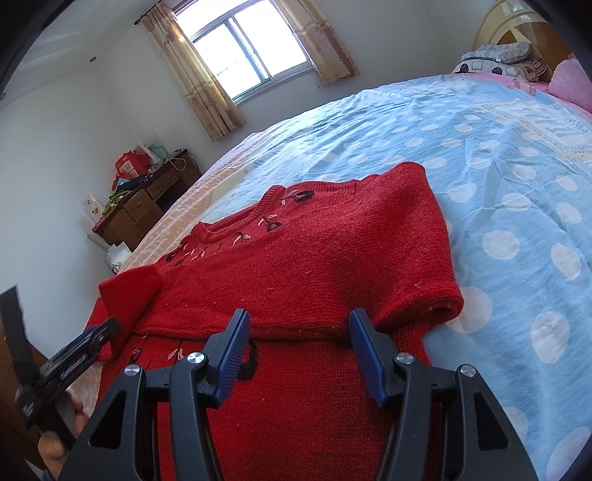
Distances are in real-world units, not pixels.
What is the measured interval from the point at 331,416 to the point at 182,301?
185mm

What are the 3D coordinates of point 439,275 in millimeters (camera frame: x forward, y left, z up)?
(97, -69, -10)

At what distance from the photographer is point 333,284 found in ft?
0.450

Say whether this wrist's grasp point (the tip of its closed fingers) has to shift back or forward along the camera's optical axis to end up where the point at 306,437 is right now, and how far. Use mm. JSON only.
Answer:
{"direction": "back", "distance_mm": 48}

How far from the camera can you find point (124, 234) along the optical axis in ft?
4.758

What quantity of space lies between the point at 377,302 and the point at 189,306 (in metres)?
0.170

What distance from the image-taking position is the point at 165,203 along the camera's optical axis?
184.8cm

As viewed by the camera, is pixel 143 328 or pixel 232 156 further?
pixel 232 156

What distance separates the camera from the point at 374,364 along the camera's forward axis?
0.245 ft

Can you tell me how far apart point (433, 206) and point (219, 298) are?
0.594 ft

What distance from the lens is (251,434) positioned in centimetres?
9.1

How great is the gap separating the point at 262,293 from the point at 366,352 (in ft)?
0.318

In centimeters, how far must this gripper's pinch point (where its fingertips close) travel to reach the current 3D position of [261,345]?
3.4

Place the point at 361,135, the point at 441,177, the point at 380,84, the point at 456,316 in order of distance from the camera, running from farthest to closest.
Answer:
the point at 380,84 → the point at 361,135 → the point at 441,177 → the point at 456,316

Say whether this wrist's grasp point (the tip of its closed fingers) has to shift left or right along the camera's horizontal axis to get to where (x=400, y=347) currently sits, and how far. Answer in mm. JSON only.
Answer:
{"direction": "right", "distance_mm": 48}

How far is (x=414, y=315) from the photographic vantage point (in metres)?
0.098

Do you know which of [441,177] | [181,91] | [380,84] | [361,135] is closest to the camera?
[441,177]

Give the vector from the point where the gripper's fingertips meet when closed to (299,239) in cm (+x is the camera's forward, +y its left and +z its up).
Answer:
(5.3, 0.0, 4.9)

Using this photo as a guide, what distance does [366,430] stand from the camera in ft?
0.243

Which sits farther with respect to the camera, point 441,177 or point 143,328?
point 143,328

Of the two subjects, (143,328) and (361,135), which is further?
(361,135)

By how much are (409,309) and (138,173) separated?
2.470 metres

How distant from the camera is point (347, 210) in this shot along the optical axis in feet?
0.596

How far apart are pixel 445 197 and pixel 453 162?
7.2 cm

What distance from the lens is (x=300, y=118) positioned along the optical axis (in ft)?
3.004

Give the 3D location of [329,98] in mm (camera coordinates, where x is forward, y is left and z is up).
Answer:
(1670, -270, 1391)

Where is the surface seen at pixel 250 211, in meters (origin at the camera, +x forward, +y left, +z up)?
(0.314, 0.068, 0.061)
